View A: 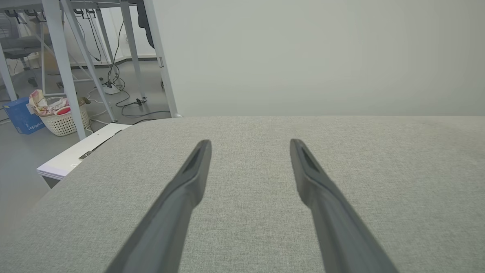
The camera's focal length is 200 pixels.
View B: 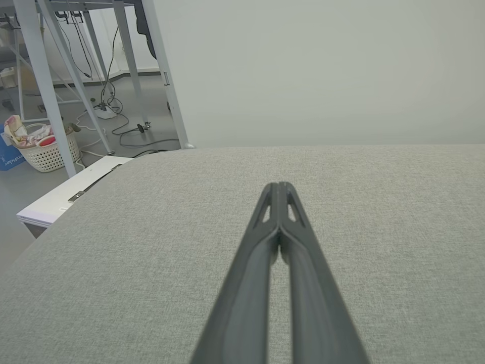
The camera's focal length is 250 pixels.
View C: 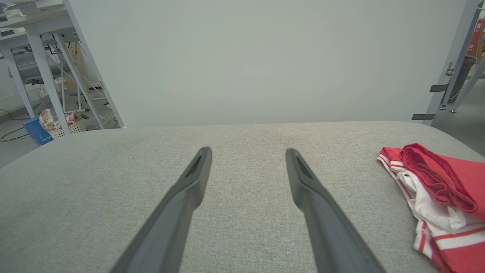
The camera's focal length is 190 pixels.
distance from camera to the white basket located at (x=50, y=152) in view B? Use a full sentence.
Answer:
From where the picture was taken, the white basket located at (x=50, y=152) in view B is about 1270 millimetres away.
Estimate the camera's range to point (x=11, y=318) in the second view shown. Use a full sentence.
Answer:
Relative to the camera, point (x=11, y=318) in the second view shown sits at a depth of 248 millimetres.
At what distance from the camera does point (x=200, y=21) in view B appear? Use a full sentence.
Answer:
Point (x=200, y=21) in view B sits 574 millimetres from the camera.
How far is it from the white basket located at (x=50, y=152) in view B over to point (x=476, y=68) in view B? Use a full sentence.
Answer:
The white basket located at (x=50, y=152) in view B and point (x=476, y=68) in view B sit about 1661 millimetres from each other.
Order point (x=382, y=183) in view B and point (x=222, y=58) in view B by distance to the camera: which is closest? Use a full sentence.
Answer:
Checking point (x=382, y=183) in view B against point (x=222, y=58) in view B, the one with less depth is point (x=382, y=183) in view B.
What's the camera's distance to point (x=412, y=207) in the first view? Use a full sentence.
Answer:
Point (x=412, y=207) in the first view lies at roughly 232 millimetres from the camera.
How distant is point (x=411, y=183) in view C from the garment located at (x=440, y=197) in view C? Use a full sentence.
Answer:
The estimated distance from point (x=411, y=183) in view C to the garment located at (x=440, y=197) in view C is 31 millimetres.
